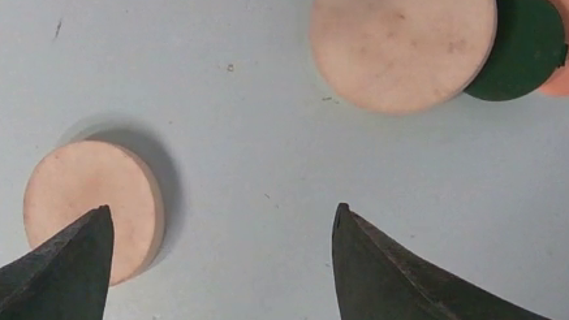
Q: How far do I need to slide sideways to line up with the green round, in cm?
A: It comes to 13.8 centimeters right.
